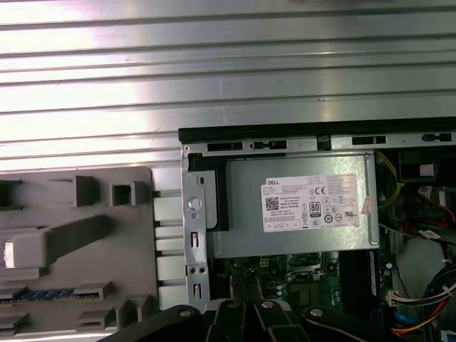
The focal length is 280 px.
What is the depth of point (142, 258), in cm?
37.0
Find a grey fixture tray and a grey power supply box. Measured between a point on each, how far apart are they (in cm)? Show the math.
Grey fixture tray: pixel (86, 193), depth ≈ 35.4 cm
Grey power supply box: pixel (296, 214), depth ≈ 22.3 cm
Gap in the image plane ≈ 23.3 cm
Depth gap = 35.4 - 22.3 = 13.1 cm
Straight-line distance = sqrt(gap in the image plane^2 + depth gap^2) = sqrt(23.3^2 + 13.1^2) = 26.7 cm
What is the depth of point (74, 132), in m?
0.38
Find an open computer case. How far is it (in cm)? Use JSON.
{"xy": [285, 132], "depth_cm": 21.3}
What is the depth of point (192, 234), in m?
0.21
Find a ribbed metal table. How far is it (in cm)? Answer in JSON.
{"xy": [214, 64], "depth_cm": 38.7}
